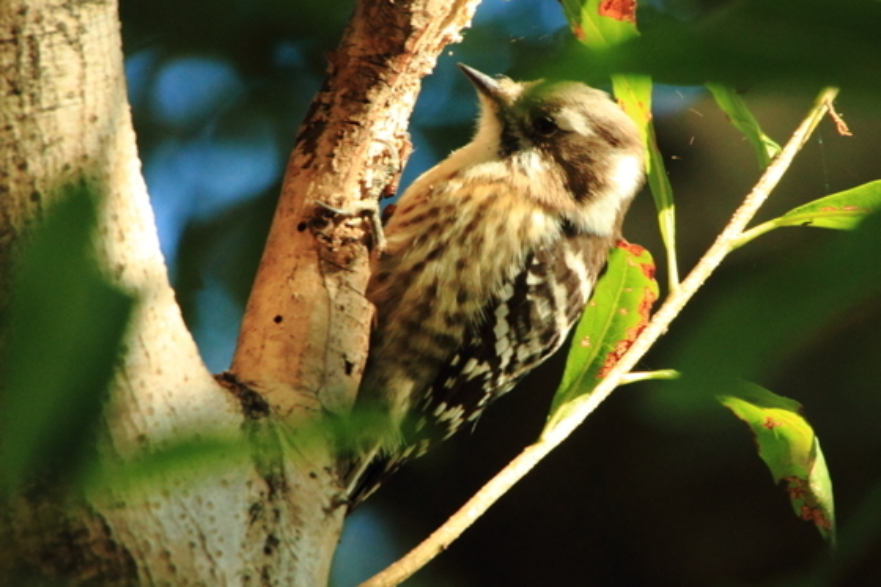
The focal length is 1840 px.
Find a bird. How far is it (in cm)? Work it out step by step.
Location: (490, 262)
Endpoints: (348, 504), (593, 88)
Size in pixels = sqrt((593 - 348)^2 + (504 - 88)^2) = 483 px
Physical size: about 14.3 cm
Distance from the camera = focal length * physical size / size in pixels = 1840 * 14.3 / 483 = 54.5 cm
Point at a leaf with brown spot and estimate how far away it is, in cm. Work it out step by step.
Location: (608, 324)
Endpoints: (549, 430), (645, 249)
Size in pixels = sqrt((645 - 549)^2 + (430 - 249)^2) = 205 px
Physical size: about 4.3 cm
Distance from the camera = focal length * physical size / size in pixels = 1840 * 4.3 / 205 = 38.6 cm
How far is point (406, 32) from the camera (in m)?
0.388
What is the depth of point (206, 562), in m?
0.320
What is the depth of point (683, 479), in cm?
64.9
